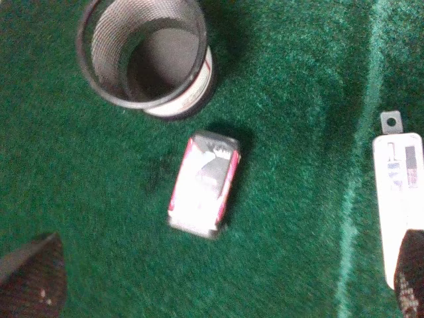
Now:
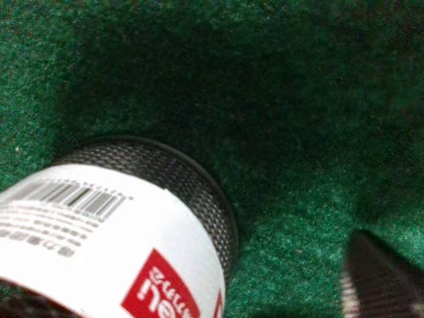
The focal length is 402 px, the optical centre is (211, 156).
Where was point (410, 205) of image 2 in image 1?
[285, 81]
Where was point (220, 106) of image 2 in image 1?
[222, 27]
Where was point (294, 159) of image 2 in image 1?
[245, 54]
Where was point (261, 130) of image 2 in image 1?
[235, 40]
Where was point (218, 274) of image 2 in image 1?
[210, 62]
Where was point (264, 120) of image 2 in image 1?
[238, 36]
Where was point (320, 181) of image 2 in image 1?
[253, 65]
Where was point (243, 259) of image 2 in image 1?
[215, 94]
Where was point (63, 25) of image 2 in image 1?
out of view
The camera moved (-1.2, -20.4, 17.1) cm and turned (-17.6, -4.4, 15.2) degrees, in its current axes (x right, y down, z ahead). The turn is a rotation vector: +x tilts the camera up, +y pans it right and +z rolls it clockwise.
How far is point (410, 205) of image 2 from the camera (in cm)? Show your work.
Same point in image 1: (285, 81)
Lens distortion: small
Without the rotation = (285, 81) rotated by (17.6, 4.4, -15.2) degrees = (285, -85)
Shift in y = -85 - 205 = -290 px
Pixels from centre = -85 - 156 = -241 px
Depth = (focal length * move down - pixels from centre * move ahead) / shift = (402 * (-20.4) - (-241) * 17.1) / (-290) = (-8200.8 - (-4121.1)) / (-290) = -4079.7 / (-290) = 14.1 cm
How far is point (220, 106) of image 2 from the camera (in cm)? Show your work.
Same point in image 1: (222, 27)
Lens distortion: small
Without the rotation = (222, 27) rotated by (17.6, 4.4, -15.2) degrees = (199, -131)
Shift in y = -131 - 106 = -237 px
Pixels from centre = -131 - 156 = -287 px
Depth = (focal length * move down - pixels from centre * move ahead) / shift = (402 * (-20.4) - (-287) * 17.1) / (-237) = (-8200.8 - (-4907.7)) / (-237) = -3293.1 / (-237) = 13.9 cm
